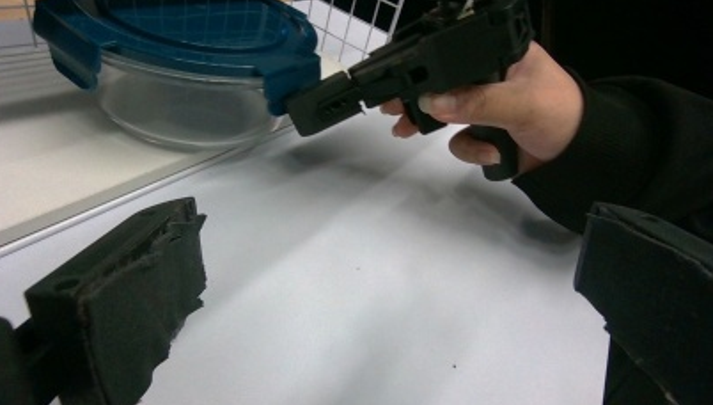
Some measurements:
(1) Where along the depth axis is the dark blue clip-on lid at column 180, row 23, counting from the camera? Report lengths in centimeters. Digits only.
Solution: 23.3
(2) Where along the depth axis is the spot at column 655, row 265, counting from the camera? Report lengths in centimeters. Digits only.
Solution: 7.2
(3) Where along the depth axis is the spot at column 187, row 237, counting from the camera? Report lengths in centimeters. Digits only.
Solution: 7.5
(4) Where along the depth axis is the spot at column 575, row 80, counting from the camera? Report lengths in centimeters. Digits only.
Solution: 23.4
